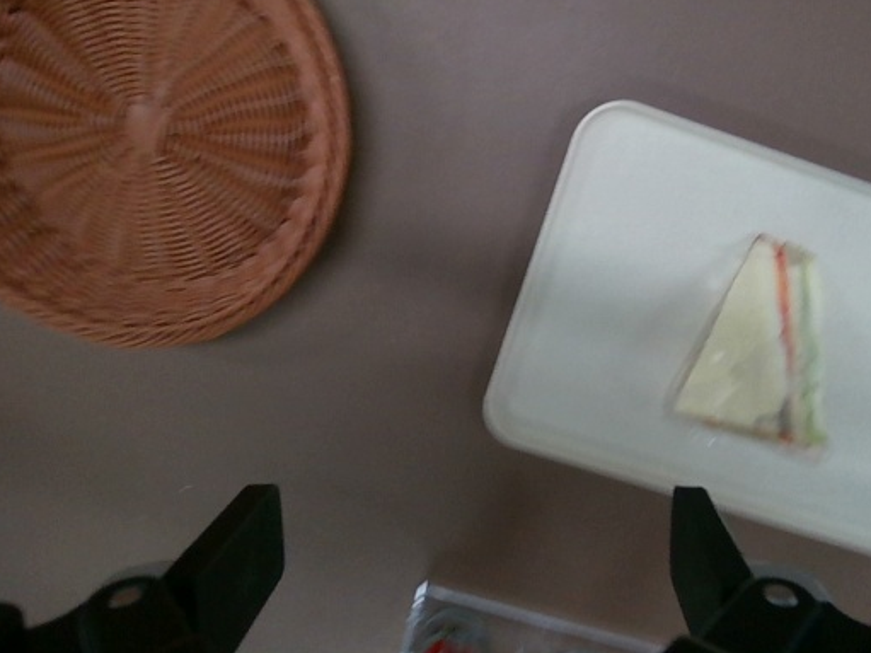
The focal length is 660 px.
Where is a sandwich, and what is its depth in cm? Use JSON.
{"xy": [771, 350], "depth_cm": 48.6}
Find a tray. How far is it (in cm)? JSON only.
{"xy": [629, 239], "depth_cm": 47.3}
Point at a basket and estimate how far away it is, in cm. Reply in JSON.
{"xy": [144, 120], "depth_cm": 45.4}
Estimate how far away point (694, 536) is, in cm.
12.5
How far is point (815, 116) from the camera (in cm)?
45.8
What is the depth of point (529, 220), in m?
0.474
